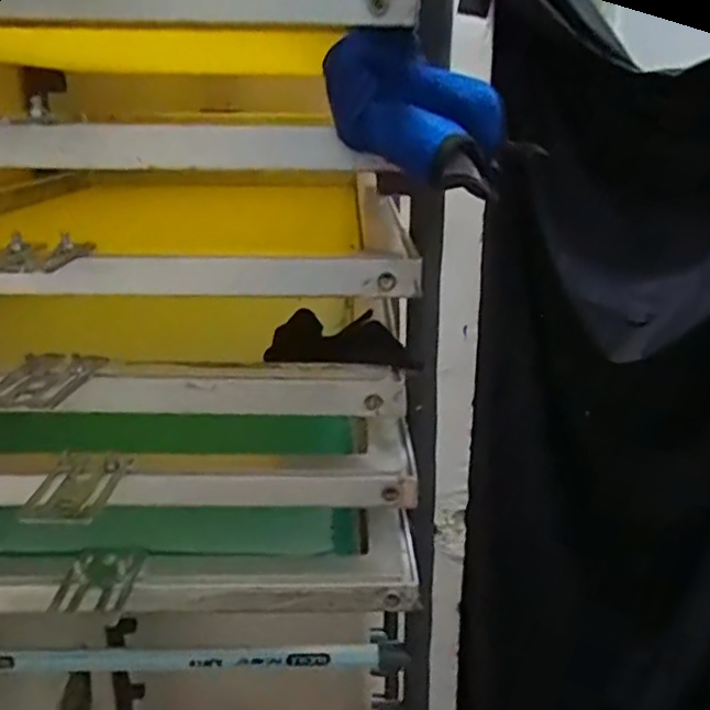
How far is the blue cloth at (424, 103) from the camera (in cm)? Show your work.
Endpoints: (324, 58), (500, 149)
Actual size: about 11.8 cm
Size in the image = sqrt((500 - 324)^2 + (149 - 58)^2) = 198 px
Focal length: about 670 px
Distance = focal length * actual size / size in the image = 670 * 11.8 / 198 = 39.9 cm
